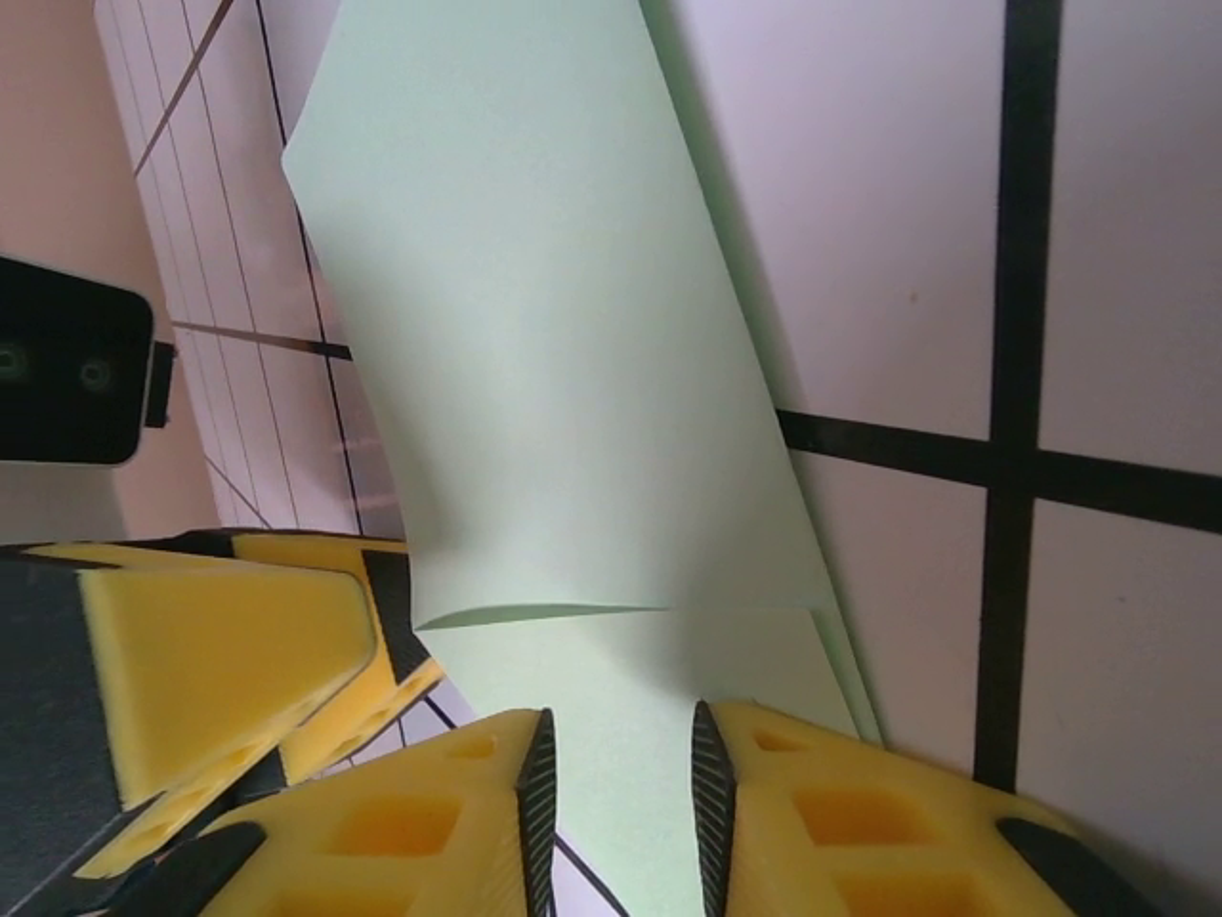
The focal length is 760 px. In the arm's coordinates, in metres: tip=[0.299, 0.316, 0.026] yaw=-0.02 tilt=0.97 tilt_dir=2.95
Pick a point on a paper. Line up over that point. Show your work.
Paper: pixel (489, 167)
Spot straight below the gripper: (702, 708)
Gap right in the image ≈ -0.042 m
Gap up in the image ≈ 0.069 m
Image right, in the arm's axes = (cos(yaw), sin(yaw)) = (cos(-0.02), sin(-0.02)) = (1.000, -0.020)
Image up, in the arm's axes = (-sin(yaw), cos(yaw)) = (0.020, 1.000)
Move = gap right × image right + gap up × image up = -0.042 × (1.000, -0.020) + 0.069 × (0.020, 1.000) = (-0.041, 0.070) m
New position = tip + move = (0.299, 0.316) + (-0.041, 0.070) = (0.258, 0.386) m
Length of the move = √((-0.041)² + 0.070²) = 0.081 m
Lined up before moving (within 0.02 m)? 0.081 ≥ 0.02, so no
